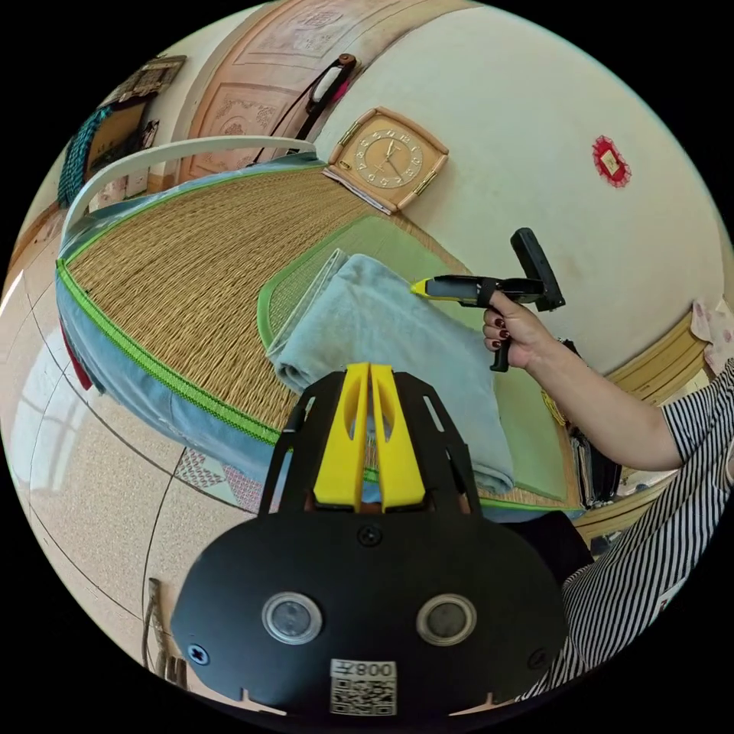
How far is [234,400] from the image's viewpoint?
201mm

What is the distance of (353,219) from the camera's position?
23.27 inches

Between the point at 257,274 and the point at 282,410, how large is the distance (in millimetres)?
225

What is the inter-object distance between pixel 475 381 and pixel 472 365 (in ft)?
0.151

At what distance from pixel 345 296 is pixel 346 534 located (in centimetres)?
28.7

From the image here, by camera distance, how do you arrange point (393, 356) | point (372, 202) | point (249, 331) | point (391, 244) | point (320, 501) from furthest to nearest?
point (372, 202), point (391, 244), point (393, 356), point (249, 331), point (320, 501)

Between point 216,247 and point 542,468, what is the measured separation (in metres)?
1.004

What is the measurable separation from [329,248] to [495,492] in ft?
2.085

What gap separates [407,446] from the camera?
0.077m

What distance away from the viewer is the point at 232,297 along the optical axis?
0.249 m

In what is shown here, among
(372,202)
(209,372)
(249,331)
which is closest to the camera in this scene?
(209,372)

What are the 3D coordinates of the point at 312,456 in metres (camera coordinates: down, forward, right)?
(0.030, 0.073, -0.021)

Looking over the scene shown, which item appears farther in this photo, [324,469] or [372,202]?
[372,202]

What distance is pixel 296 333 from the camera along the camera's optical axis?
0.696ft

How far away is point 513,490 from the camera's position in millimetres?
413

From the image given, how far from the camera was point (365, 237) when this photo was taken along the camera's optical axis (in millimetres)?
569

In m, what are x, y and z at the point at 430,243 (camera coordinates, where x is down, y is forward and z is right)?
(-0.646, 0.926, 0.299)

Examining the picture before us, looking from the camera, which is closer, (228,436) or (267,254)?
(228,436)

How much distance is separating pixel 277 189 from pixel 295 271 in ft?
1.269

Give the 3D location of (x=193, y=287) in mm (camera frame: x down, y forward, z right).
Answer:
(-119, 219, -242)

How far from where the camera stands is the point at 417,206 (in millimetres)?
870

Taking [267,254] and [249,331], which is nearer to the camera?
[249,331]

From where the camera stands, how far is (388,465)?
0.232ft
